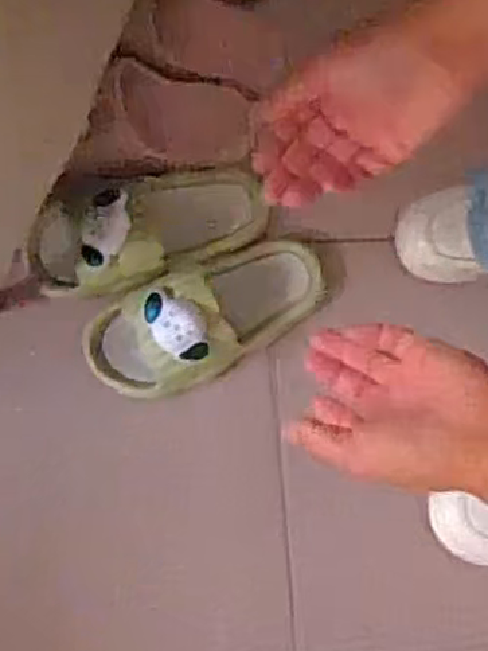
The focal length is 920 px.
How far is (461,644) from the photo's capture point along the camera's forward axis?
87.8 centimetres

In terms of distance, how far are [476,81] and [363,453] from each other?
0.180 metres

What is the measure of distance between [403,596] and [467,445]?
57.5cm

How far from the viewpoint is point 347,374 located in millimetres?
507

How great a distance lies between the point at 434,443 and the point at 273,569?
1.916 ft

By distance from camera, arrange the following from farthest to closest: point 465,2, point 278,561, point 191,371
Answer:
1. point 278,561
2. point 191,371
3. point 465,2

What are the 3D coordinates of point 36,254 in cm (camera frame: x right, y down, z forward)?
(-19.4, -6.6, 84.9)

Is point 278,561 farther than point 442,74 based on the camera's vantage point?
Yes

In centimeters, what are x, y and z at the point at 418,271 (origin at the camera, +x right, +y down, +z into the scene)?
(16.9, -5.3, 89.7)

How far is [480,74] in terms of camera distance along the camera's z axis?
0.426m

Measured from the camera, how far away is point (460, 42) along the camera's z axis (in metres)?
0.420

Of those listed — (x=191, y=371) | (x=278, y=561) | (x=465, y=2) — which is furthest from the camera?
(x=278, y=561)

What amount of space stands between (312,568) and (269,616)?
69 millimetres

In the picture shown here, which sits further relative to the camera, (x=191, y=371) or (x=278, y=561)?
(x=278, y=561)

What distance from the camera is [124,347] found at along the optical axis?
33.59 inches

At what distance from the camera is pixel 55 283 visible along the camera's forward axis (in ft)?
2.778

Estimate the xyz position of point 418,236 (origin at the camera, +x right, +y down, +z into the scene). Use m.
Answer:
(0.167, -0.086, 0.887)

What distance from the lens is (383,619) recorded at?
0.902 meters

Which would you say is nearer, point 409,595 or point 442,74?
point 442,74

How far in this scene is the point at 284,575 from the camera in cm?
94.5

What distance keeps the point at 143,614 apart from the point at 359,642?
0.700 feet

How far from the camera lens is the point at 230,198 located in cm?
88.6

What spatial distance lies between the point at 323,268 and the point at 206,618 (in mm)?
366
